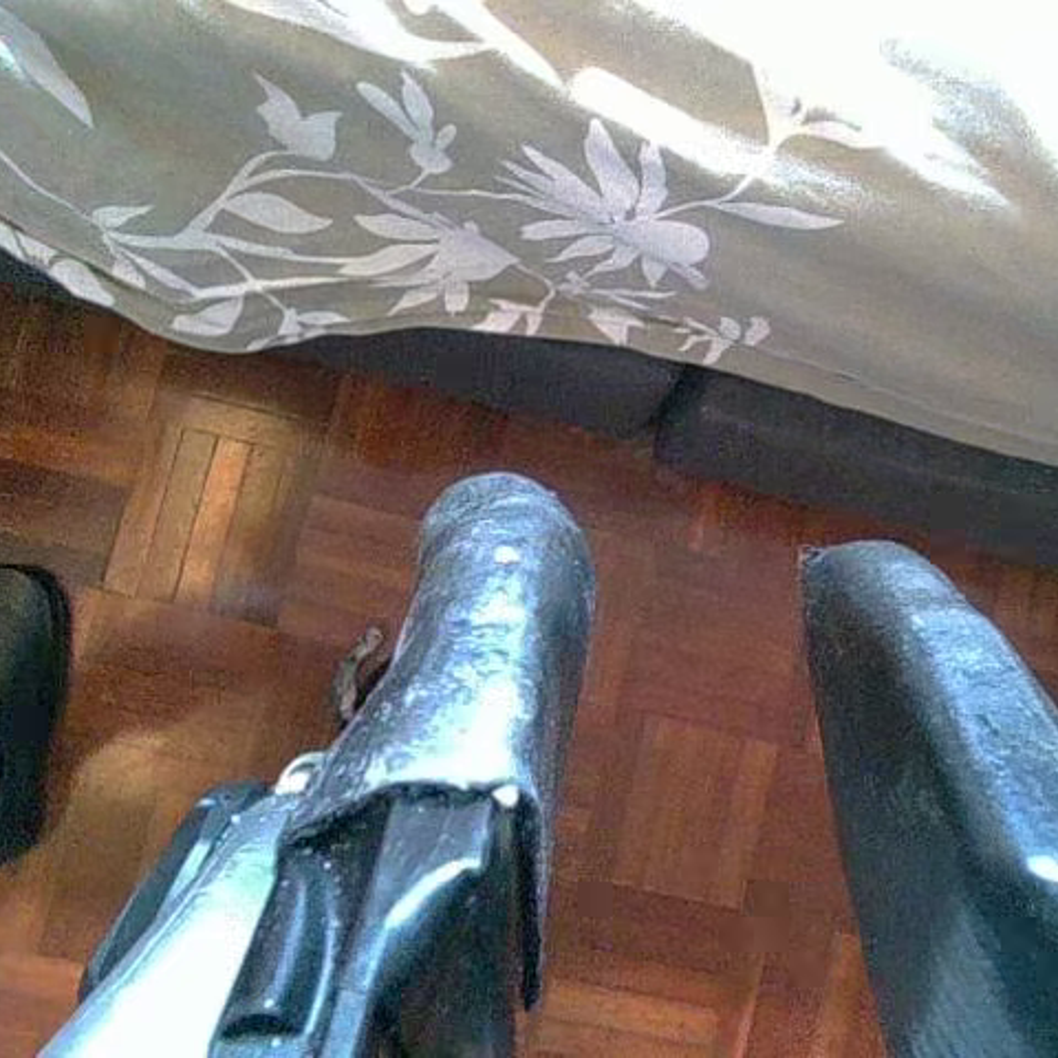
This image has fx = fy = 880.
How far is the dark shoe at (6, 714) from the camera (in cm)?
64.3
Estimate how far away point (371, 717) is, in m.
0.061
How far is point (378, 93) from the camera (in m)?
0.291
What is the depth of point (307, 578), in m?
0.678
